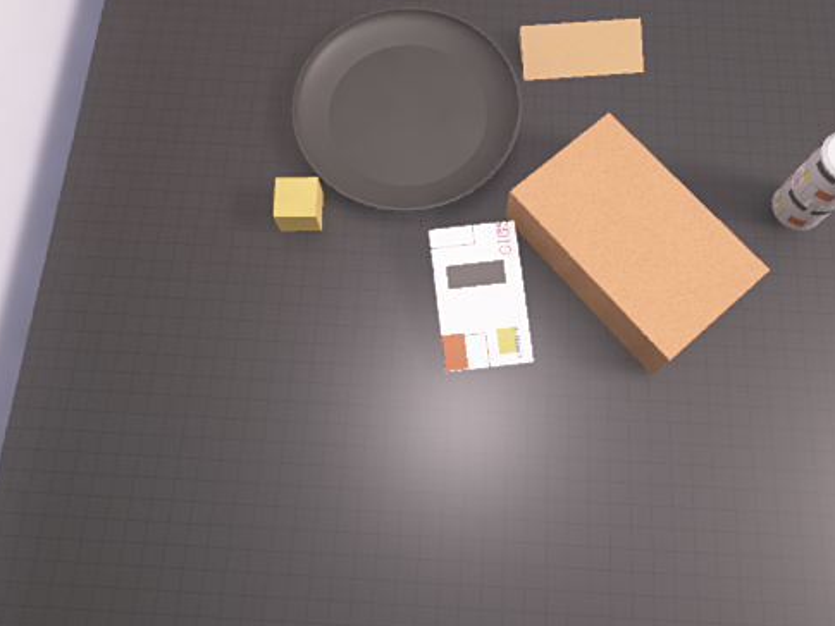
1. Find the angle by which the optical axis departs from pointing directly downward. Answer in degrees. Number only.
15
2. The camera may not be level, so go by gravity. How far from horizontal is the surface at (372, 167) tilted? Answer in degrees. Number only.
0
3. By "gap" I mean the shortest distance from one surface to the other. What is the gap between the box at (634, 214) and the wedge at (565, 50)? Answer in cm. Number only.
8.5
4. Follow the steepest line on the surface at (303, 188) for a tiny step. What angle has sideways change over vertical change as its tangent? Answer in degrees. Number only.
90
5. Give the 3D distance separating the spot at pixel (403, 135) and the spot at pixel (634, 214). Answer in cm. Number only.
26.7
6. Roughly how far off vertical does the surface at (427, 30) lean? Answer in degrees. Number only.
67
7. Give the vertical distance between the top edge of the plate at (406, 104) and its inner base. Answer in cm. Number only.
2.1
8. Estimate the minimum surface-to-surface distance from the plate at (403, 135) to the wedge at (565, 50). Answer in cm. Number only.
2.2
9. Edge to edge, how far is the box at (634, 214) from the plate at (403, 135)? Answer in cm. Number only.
3.7
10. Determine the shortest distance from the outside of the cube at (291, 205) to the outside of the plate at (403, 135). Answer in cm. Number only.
0.6
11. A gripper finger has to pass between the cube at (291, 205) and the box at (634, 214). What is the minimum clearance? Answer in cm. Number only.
19.4
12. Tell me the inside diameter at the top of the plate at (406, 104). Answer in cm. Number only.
24.3
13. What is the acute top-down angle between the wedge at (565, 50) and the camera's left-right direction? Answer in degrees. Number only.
4
